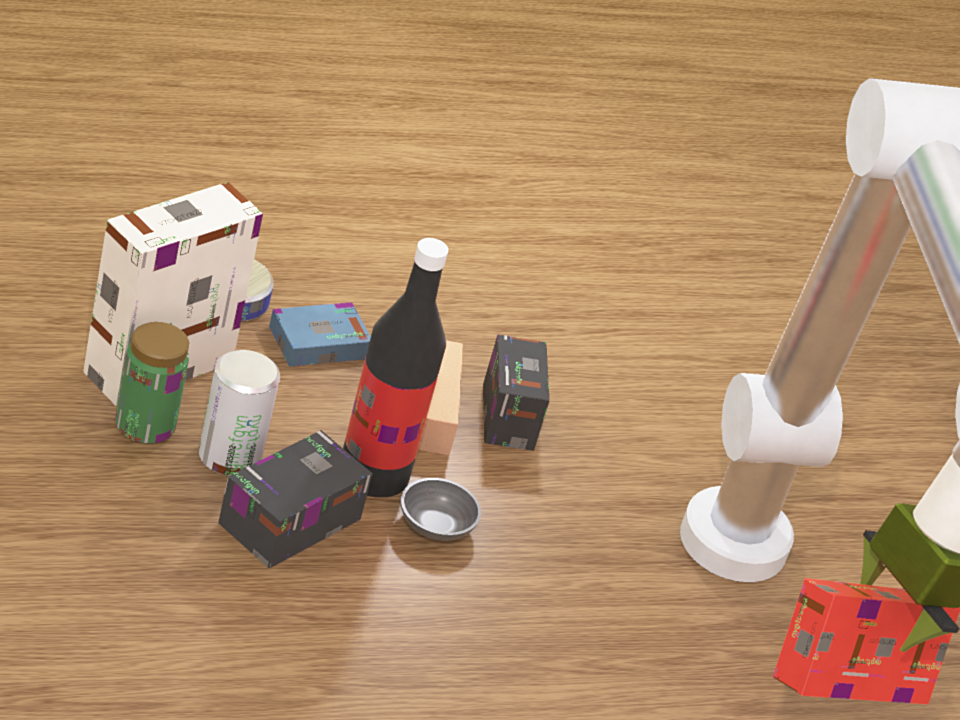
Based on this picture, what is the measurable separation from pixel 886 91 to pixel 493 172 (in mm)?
922

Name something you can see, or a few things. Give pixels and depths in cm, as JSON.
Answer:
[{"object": "jar", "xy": [152, 382], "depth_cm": 253.4}, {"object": "bowl", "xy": [440, 509], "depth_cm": 261.0}]

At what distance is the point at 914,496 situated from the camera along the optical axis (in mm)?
2804

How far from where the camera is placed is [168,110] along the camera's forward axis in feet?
10.03

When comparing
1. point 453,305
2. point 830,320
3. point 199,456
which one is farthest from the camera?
point 453,305

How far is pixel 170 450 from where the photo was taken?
2.59 meters

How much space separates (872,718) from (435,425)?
54.5cm

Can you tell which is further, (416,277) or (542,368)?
(542,368)

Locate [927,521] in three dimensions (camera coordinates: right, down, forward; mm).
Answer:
(395, 142, 2220)

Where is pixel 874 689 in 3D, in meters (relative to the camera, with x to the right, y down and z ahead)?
(0.360, 0.300, 2.294)

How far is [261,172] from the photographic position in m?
3.00

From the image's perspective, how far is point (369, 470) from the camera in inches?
101.82

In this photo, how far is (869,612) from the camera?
2.26 metres

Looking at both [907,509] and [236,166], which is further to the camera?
[236,166]

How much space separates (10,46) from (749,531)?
3.703ft

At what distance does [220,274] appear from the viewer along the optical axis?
2.61 meters

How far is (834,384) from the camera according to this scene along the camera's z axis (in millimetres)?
2498

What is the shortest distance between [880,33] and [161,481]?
1487 millimetres
